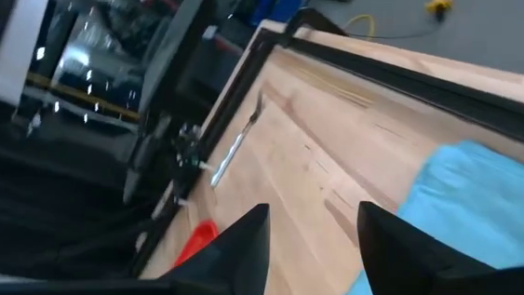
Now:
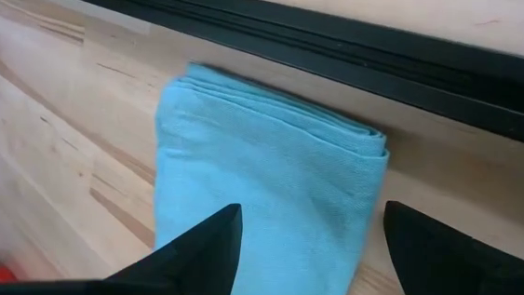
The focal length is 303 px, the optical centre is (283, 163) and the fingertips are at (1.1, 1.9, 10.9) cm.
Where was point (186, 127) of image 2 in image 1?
[447, 176]
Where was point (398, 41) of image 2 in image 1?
out of view
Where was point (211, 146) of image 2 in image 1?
[466, 193]
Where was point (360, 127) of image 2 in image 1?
out of view
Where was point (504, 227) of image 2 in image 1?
out of view
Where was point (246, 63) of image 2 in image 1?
[514, 147]
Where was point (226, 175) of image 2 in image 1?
[472, 217]
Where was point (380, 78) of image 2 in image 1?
out of view
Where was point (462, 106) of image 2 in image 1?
out of view
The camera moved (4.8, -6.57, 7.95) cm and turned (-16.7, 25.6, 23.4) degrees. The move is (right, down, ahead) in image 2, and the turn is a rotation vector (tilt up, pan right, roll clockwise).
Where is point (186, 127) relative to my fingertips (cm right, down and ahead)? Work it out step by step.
Same point in image 1: (447, 176)
Lens distortion: small
Corrected for the turn = (447, 176) rotated by (16.7, -25.6, -23.4) degrees = (280, 55)
Parallax in x = 280 - 186 = 94 px
Pixels from centre = 280 - 283 = -3 px
Depth = (focal length * move right - pixels from centre * move ahead) / parallax = (303 * 4.8 - (-3) * 7.95) / 94 = (1454.4 - (-23.85)) / 94 = 1478.25 / 94 = 15.7 cm
Right of the camera = (x - centre x) * depth / focal length = (186 - 283) * 15.7 / 303 = -5.0 cm
Down from the camera = (y - centre y) * depth / focal length = (127 - 163) * 15.7 / 303 = -1.9 cm
From the fingertips = (right, down, depth) - fingertips = (-5.0, -1.9, 15.7) - (1.1, 1.9, 10.9) = (-6.1, -3.8, 4.8) cm
Between the fingers? no
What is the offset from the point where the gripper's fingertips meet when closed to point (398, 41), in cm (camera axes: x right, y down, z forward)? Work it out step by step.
Same point in image 1: out of view, so can't triangulate
Estimated depth: about 9.8 cm
Right of the camera = (x - centre x) * depth / focal length = (398 - 283) * 9.8 / 303 = 3.7 cm
Down from the camera = (y - centre y) * depth / focal length = (41 - 163) * 9.8 / 303 = -3.9 cm
From the fingertips = (right, down, depth) - fingertips = (3.7, -3.9, 9.8) - (1.1, 1.9, 10.9) = (2.6, -5.8, -1.1) cm
Between the fingers? no
